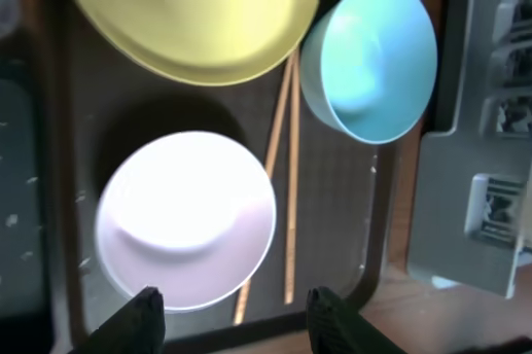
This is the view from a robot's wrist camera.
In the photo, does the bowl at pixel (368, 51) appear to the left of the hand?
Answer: No
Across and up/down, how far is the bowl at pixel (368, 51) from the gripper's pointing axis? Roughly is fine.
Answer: Right: 12 centimeters, up: 5 centimeters
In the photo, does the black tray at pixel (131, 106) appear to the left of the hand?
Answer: Yes
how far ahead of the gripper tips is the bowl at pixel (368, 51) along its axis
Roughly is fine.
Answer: ~25 centimeters
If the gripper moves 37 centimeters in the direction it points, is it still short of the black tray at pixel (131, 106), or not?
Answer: No
